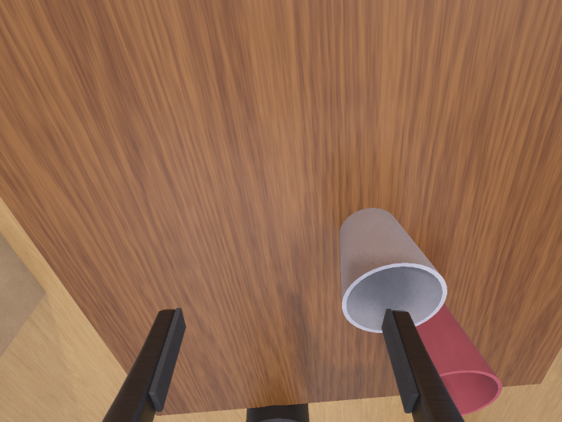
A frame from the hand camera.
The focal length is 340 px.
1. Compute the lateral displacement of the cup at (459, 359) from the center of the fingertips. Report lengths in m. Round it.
0.14m right to line up with the cup at (459, 359).
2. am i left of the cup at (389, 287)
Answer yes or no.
Yes.
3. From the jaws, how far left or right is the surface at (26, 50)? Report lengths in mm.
Estimate: 156mm left.
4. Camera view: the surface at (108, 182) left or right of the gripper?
The answer is left.
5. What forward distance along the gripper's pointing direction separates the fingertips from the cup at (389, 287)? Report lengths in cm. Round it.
Close to 11cm.
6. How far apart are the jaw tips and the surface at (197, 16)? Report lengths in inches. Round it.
I estimate 7in.
